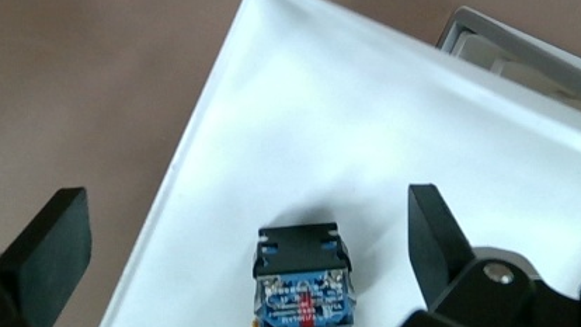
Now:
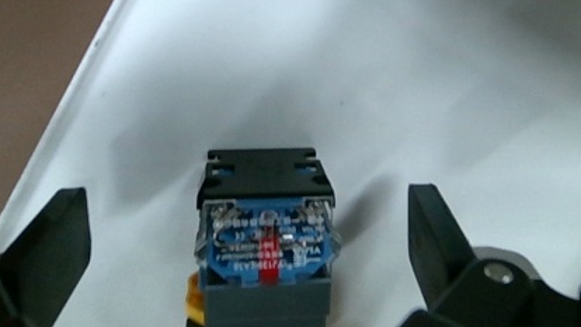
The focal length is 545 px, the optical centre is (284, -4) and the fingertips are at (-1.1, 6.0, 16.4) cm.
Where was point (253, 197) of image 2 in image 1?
[291, 273]
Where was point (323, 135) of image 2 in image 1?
[342, 213]
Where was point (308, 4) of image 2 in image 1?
[321, 123]
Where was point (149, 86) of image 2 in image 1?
[212, 189]
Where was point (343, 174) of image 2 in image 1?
[357, 244]
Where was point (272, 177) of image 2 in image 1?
[305, 253]
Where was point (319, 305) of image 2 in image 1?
out of view
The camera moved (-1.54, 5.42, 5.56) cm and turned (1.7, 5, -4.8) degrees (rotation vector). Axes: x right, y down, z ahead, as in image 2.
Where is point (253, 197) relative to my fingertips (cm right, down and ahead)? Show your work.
Same point in image 1: (291, 273)
Lens distortion: small
Corrected for the turn = (291, 273) rotated by (-1.7, -5, 4.8) degrees = (219, 293)
Disparity in y = 293 − 197 = 96 px
Pixels from centre = 293 − (-4) = 297 px
Depth = (focal length × move down − pixels from centre × move ahead) / disparity = (545 × 5.42 − 297 × 5.56) / 96 = (2953.9 − 1651.32) / 96 = 1302.58 / 96 = 13.6 cm
Right of the camera = (x − centre x) × depth / focal length = (253 − 284) × 13.6 / 545 = -0.8 cm
Down from the camera = (y − centre y) × depth / focal length = (197 − (-4)) × 13.6 / 545 = 5.0 cm
Offset = (right, down, depth) − fingertips = (-0.8, 5.0, 13.6) − (-1.1, 6.0, 16.4) = (0.3, -1.0, -2.8) cm
Would closing now pinch that exact spot? maybe
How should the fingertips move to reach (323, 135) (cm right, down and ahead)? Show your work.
Same point in image 1: (342, 213)
Lens distortion: small
Corrected for the turn = (342, 213) rotated by (-1.7, -5, 4.8) degrees = (276, 233)
Disparity in y = 233 − 135 = 98 px
Pixels from centre = 233 − (-4) = 237 px
Depth = (focal length × move down − pixels from centre × move ahead) / disparity = (545 × 5.42 − 237 × 5.56) / 98 = (2953.9 − 1317.72) / 98 = 1636.18 / 98 = 16.7 cm
Right of the camera = (x − centre x) × depth / focal length = (323 − 284) × 16.7 / 545 = 1.2 cm
Down from the camera = (y − centre y) × depth / focal length = (135 − (-4)) × 16.7 / 545 = 4.3 cm
Offset = (right, down, depth) − fingertips = (1.2, 4.3, 16.7) − (-1.1, 6.0, 16.4) = (2.3, -1.7, 0.3) cm
Would closing now pinch that exact spot? maybe
